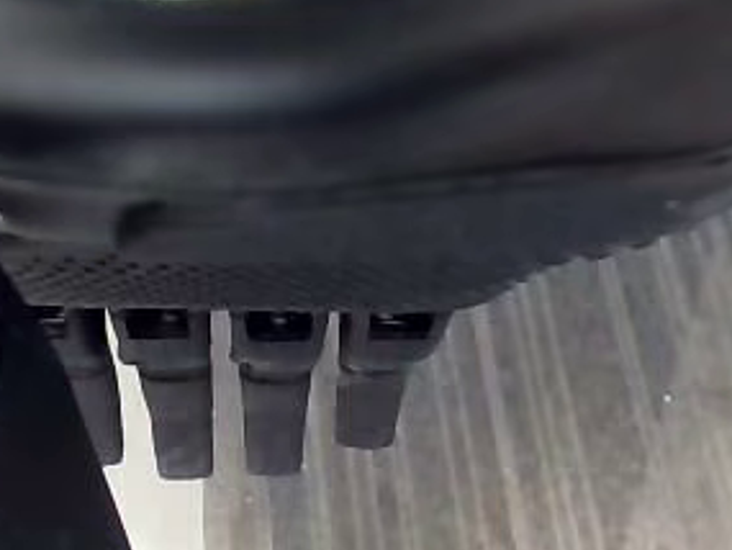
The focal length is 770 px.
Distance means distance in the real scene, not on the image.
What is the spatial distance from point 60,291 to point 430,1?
0.171 ft

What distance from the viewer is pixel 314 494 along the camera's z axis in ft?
1.949

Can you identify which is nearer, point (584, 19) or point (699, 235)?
point (584, 19)

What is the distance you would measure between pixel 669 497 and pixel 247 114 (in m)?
0.640

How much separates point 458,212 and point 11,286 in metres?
0.039

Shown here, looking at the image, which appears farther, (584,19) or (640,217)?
(640,217)

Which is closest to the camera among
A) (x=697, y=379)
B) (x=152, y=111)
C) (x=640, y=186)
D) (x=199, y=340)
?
(x=152, y=111)

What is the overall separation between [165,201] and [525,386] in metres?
0.611

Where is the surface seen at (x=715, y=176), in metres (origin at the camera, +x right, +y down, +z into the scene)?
(0.030, -0.008, 0.075)

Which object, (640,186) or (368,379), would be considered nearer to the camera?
(640,186)

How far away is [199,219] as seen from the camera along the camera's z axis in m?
0.066

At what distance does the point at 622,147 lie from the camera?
0.067m

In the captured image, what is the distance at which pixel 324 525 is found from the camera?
1.918 feet

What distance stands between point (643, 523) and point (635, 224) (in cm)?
59.4

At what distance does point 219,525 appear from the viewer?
56.5cm

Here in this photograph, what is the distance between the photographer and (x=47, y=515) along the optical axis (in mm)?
57

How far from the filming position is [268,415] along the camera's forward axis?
16.3 cm

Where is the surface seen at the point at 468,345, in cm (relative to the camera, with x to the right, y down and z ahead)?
(8.3, 6.0, 65.9)

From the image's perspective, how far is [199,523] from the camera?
56.4cm

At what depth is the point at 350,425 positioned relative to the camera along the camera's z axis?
18.2 cm

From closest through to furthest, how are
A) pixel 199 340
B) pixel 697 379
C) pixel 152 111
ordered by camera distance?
pixel 152 111, pixel 199 340, pixel 697 379

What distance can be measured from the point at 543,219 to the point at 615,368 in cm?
62.0

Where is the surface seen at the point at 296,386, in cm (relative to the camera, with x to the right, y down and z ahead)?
(-1.4, 2.3, 15.8)
